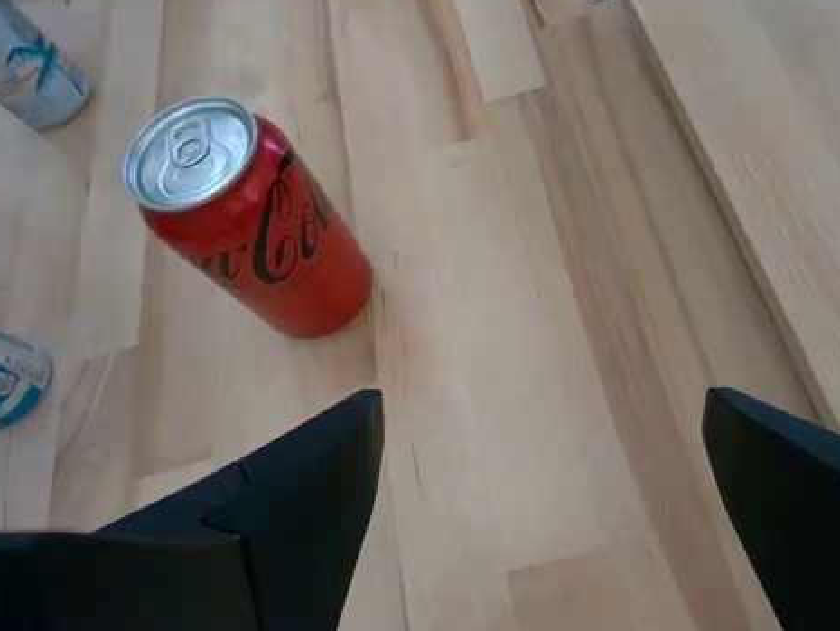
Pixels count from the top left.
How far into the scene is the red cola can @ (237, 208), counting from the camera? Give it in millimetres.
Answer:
220 millimetres.
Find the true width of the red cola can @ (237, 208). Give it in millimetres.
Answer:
60 millimetres wide.
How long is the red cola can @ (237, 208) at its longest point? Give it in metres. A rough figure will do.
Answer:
Around 0.13 metres, longest side.
